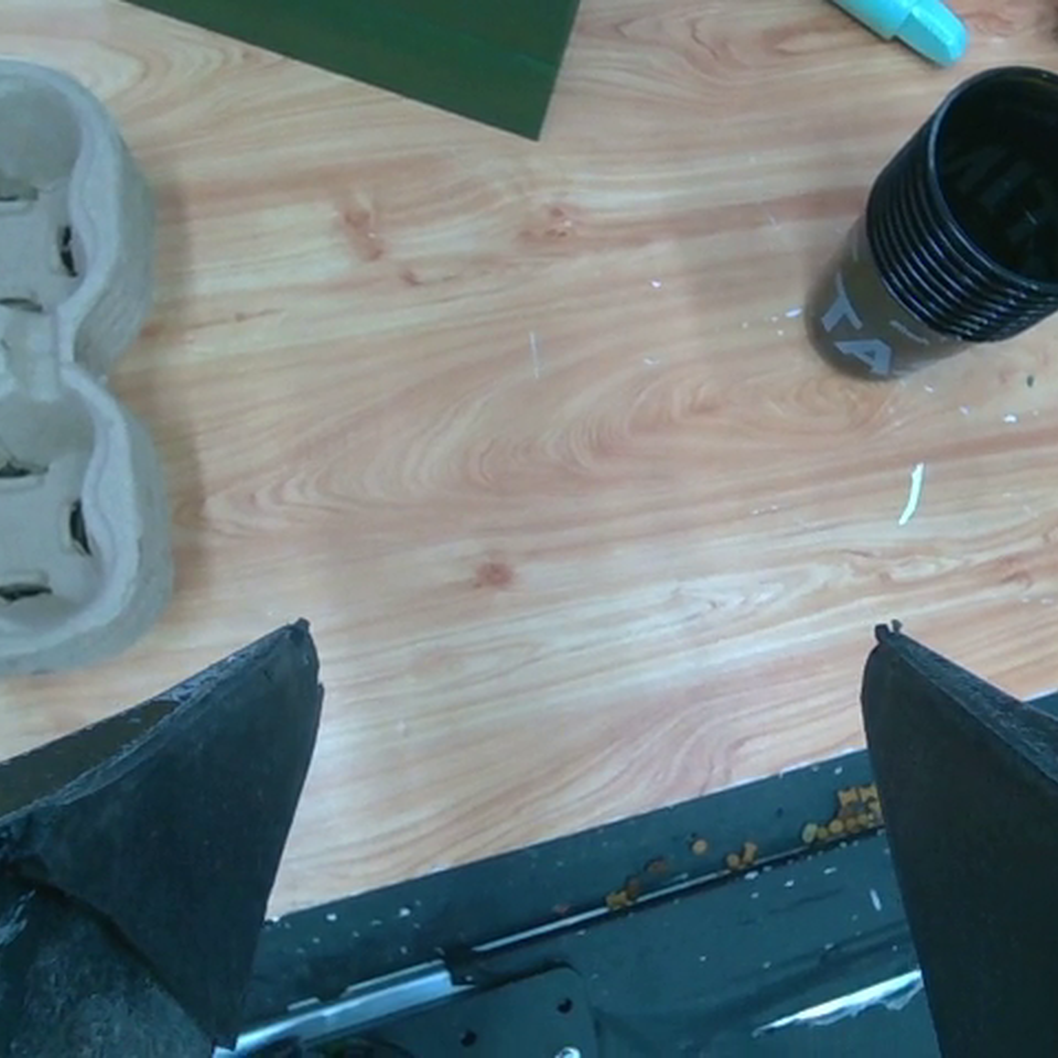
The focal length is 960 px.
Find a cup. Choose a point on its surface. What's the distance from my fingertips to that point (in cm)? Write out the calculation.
Where the fingertips would meet: pixel (589, 649), depth ≈ 14.9 cm
Cup: pixel (999, 225), depth ≈ 39.6 cm
Ahead = object depth - fingertip depth = 39.6 - 14.9 = 24.7 cm
Right of the fingertips ≈ 16.9 cm
Down from the fingertips ≈ -14.8 cm
Total distance = sqrt(ahead^2 + right^2 + down^2) = sqrt(24.7^2 + 16.9^2 + (-14.8)^2) = 33.4 cm
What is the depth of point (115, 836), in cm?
8.4
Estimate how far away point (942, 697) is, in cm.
11.6
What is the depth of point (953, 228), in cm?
33.1
